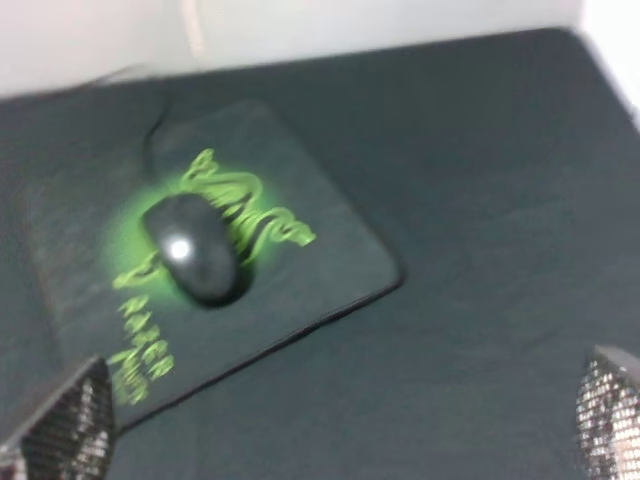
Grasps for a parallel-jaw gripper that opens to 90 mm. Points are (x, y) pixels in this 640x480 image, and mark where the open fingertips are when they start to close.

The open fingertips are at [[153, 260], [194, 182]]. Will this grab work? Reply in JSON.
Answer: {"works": false, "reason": "slips"}

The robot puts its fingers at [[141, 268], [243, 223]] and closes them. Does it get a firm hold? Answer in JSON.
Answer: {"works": true}

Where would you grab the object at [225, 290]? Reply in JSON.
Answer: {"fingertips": [[147, 271], [242, 230]]}

